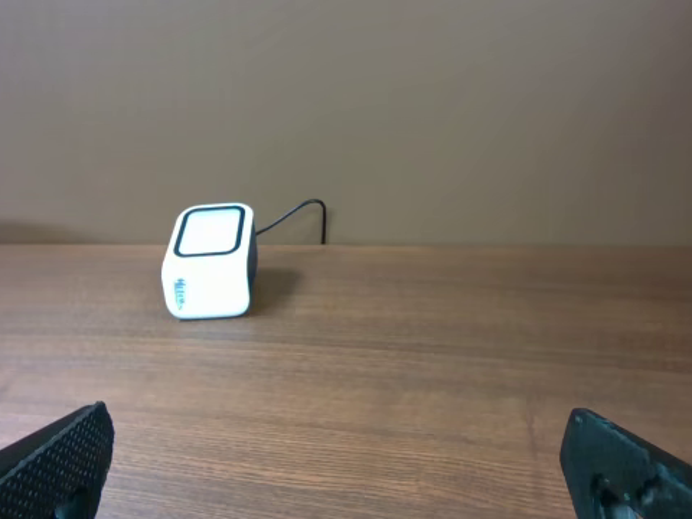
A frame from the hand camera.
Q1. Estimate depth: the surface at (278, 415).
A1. 35.9 centimeters

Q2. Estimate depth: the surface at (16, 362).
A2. 43.9 centimeters

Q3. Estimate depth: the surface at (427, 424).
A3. 34.3 centimeters

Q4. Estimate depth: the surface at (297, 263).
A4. 60.3 centimeters

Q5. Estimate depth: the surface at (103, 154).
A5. 64.3 centimeters

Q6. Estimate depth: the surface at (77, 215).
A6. 69.6 centimeters

